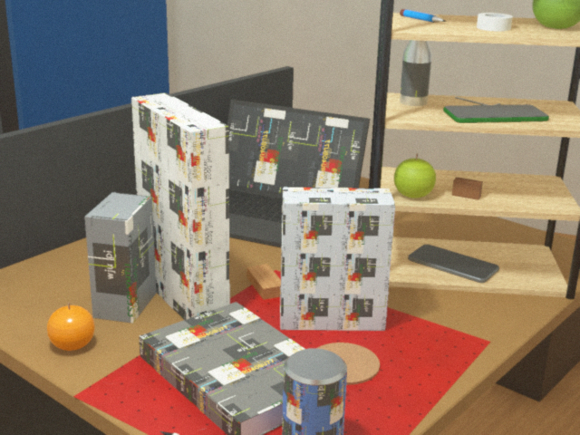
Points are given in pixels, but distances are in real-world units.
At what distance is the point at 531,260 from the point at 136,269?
2.281 ft

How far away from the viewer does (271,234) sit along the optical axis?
1.524 m

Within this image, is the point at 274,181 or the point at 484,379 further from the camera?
the point at 274,181

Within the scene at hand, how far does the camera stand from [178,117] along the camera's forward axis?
116.2cm

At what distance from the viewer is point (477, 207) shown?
1.315 metres

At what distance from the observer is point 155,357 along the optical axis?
111.7 centimetres

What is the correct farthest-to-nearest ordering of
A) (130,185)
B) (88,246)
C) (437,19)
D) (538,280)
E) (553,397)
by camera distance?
(553,397) → (130,185) → (538,280) → (437,19) → (88,246)

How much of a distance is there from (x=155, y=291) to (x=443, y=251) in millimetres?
512

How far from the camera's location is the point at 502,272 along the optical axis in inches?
55.43

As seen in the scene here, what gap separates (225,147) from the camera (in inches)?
44.89

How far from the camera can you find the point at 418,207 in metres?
1.311

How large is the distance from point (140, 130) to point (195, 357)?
367 mm

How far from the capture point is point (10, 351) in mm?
1163

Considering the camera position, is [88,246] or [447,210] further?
[447,210]

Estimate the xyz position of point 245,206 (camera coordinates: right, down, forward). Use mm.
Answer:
(-90, -23, 1644)

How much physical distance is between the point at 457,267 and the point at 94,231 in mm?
610

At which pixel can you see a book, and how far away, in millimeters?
(225,366), 1080 millimeters

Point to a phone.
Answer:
[454, 263]

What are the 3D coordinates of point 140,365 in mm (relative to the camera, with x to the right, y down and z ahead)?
(-208, 205, 1137)
